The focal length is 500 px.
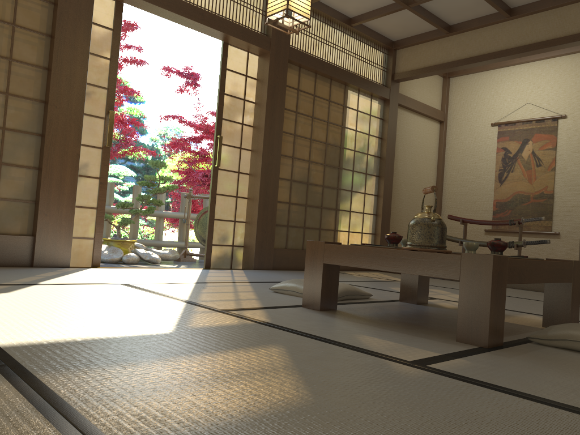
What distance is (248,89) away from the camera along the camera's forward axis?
518cm

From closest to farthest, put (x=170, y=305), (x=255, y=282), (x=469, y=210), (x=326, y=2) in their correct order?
1. (x=170, y=305)
2. (x=255, y=282)
3. (x=326, y=2)
4. (x=469, y=210)

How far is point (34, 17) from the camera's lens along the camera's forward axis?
3.69 m

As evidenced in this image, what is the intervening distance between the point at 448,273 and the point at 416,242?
0.24m

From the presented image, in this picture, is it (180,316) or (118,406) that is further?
(180,316)

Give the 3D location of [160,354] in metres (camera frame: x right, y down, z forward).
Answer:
(-0.37, 0.39, 1.43)

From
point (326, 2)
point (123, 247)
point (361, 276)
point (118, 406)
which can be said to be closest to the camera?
point (118, 406)

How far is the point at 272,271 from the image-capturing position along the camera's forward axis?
4980 millimetres

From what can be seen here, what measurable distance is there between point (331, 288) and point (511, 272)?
891mm

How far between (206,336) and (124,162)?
9.63 metres

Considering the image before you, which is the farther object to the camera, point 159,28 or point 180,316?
point 159,28

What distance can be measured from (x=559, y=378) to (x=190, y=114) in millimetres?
10699

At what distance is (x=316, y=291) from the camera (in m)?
2.54

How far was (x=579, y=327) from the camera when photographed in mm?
2040

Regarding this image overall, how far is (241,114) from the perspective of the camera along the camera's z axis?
16.8 ft

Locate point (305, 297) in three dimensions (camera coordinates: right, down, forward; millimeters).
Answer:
(81, 414, 2597)

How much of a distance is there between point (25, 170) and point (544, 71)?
6.14 m

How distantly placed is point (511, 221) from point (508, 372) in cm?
473

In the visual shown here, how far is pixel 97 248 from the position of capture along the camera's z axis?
415 centimetres

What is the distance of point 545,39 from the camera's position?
519 cm

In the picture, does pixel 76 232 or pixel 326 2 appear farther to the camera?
pixel 326 2

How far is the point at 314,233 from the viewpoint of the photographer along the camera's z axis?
5.74 metres

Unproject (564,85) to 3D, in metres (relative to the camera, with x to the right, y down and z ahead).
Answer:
(3.45, -1.66, 6.31)
